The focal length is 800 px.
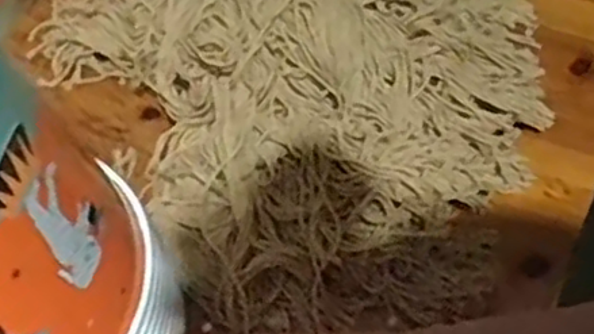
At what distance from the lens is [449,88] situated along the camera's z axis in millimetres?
426

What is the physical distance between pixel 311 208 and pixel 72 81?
20.2cm

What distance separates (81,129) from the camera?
509 mm

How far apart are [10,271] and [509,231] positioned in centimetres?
25.6

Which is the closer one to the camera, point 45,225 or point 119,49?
point 45,225

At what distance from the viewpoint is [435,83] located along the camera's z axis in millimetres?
426

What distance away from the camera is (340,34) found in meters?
0.436

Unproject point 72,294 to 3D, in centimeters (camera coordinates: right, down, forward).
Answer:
(-8.5, 4.8, 32.3)

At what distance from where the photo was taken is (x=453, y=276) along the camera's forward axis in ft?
1.351

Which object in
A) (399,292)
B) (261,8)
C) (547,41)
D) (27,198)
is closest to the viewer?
(27,198)

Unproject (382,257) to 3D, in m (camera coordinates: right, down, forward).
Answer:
(0.043, 0.045, 0.401)

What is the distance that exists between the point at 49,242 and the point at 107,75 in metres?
0.242

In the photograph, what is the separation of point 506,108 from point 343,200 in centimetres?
11.6

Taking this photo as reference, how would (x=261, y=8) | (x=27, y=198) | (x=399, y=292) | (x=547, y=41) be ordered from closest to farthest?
(x=27, y=198) < (x=399, y=292) < (x=261, y=8) < (x=547, y=41)

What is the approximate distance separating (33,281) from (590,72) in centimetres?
35.3

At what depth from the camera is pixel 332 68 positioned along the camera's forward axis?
17.20 inches

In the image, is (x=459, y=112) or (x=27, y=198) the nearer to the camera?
(x=27, y=198)

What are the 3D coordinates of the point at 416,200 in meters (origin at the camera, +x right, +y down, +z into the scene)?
(0.060, 0.017, 0.402)

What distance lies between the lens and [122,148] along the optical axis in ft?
1.631

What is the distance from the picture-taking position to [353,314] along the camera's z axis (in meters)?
0.419

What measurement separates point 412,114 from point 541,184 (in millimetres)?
93

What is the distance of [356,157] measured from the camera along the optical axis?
41.3 centimetres
